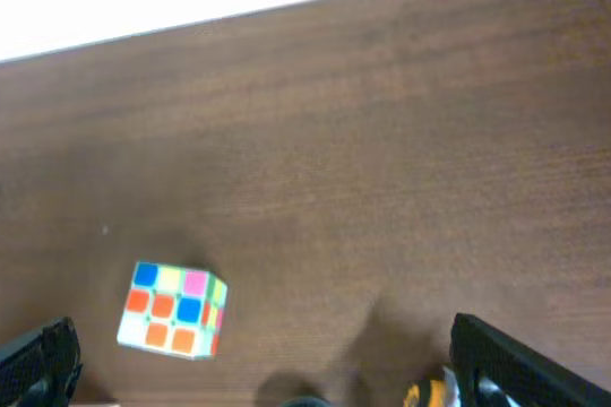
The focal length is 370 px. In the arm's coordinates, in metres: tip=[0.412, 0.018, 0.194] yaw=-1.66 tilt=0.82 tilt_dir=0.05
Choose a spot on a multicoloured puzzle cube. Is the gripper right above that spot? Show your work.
Multicoloured puzzle cube: at (175, 297)
Spot straight below the gripper: (294, 346)
Offset right in the image ≈ -0.077 m
Offset up in the image ≈ 0.030 m
Image right, in the arm's axes = (cos(yaw), sin(yaw)) = (cos(-1.66), sin(-1.66)) = (-0.089, -0.996)
Image up, in the arm's axes = (-sin(yaw), cos(yaw)) = (0.996, -0.089)
Move = offset right · image right + offset up · image up = -0.077 · (-0.089, -0.996) + 0.030 · (0.996, -0.089) = (0.037, 0.074) m
New position = tip + move = (0.412, 0.018) + (0.037, 0.074) = (0.449, 0.092) m
Length of the move = √(0.037² + 0.074²) = 0.083 m
Lined up (within 0.02 m)? 0.083 ≥ 0.02, so no
